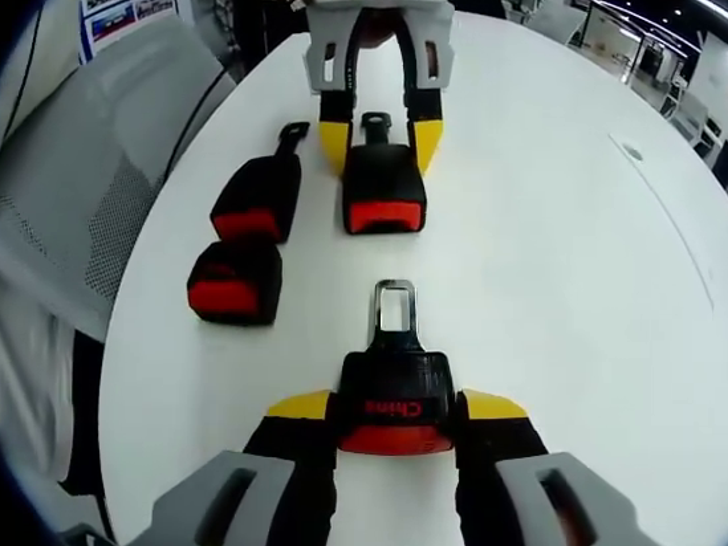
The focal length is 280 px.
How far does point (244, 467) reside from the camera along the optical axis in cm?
5.5

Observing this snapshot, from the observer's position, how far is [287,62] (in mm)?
401

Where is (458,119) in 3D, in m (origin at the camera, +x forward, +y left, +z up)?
(0.250, -0.095, 0.161)

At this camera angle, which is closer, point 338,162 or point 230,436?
point 230,436

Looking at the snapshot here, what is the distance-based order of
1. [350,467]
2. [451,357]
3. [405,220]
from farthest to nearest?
[405,220]
[451,357]
[350,467]

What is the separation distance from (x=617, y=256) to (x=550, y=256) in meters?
0.085

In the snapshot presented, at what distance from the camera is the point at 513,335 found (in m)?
0.145

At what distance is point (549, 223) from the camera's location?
189mm

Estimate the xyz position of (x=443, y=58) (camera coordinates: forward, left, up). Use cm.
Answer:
(14.2, -5.0, 14.4)

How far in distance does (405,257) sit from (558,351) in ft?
0.380

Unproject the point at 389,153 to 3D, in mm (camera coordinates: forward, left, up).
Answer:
(184, -17, 84)

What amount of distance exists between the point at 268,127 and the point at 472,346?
293 mm

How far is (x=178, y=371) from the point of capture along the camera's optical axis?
0.139m

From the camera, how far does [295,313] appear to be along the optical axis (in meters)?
0.159

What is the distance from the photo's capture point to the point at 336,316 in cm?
15.7

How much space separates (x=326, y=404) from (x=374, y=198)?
11.6 centimetres

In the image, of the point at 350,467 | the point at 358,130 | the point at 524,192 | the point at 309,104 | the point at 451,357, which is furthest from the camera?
the point at 309,104

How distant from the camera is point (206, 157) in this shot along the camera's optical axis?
0.254 metres

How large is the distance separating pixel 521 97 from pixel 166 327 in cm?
45.8

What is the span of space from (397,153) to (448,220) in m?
0.061

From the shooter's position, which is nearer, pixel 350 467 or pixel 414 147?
pixel 350 467

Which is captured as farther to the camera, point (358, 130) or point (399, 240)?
point (358, 130)

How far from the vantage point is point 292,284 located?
0.169 m
